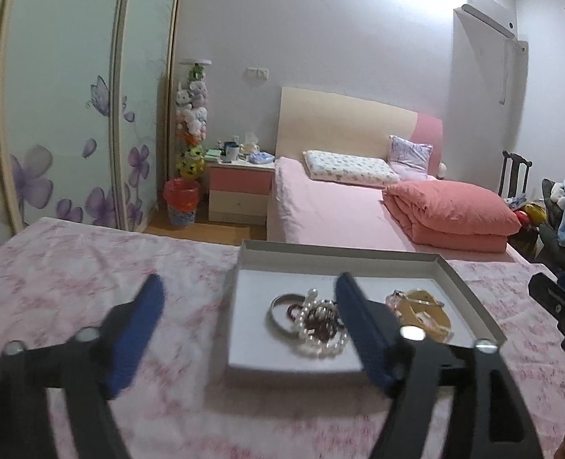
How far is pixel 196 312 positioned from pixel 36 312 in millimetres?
194

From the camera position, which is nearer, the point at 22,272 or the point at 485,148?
the point at 22,272

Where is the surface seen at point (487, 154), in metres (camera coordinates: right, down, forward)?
(2.184, -0.718, 2.301)

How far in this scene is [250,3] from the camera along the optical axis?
1634mm

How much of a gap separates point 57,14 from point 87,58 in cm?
31.0

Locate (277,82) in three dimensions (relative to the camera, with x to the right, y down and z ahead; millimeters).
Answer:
(-15, -1116, 1940)

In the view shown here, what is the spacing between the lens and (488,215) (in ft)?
3.672

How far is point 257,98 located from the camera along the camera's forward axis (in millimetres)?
1984

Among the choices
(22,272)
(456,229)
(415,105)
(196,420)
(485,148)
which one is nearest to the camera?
(196,420)

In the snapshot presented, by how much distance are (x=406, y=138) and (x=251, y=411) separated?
93.51 inches

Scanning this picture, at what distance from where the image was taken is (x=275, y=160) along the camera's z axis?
2.053 metres

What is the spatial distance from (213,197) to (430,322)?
72.46 inches

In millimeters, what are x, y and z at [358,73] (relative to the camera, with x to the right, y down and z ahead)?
(642, -1222, 1941)

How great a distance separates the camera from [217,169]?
187.3 cm

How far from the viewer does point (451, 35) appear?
1.780 m

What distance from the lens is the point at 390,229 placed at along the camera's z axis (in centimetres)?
131.1

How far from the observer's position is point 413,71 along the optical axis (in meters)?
1.939

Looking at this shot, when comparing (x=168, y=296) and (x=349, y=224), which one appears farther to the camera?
(x=349, y=224)

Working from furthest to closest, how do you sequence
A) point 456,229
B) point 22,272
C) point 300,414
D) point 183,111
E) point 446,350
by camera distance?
1. point 183,111
2. point 456,229
3. point 22,272
4. point 300,414
5. point 446,350

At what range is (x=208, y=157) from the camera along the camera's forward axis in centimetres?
182.3

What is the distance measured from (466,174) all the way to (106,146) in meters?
3.033

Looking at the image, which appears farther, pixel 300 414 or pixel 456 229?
pixel 456 229

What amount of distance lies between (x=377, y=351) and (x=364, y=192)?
5.552ft
